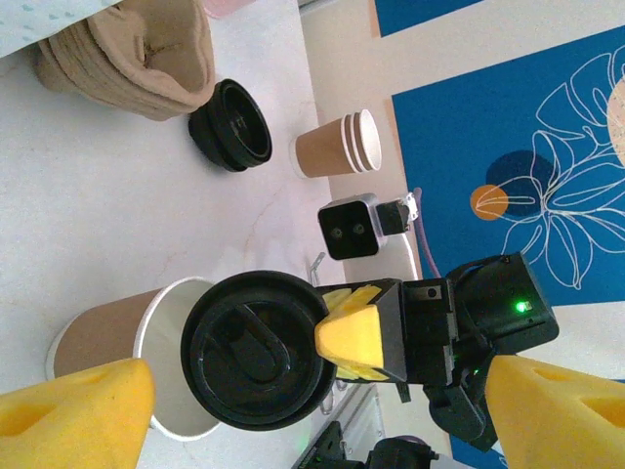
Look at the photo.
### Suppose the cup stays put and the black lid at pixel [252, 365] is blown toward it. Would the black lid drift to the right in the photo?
no

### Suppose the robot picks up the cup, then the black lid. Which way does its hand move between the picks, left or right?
right

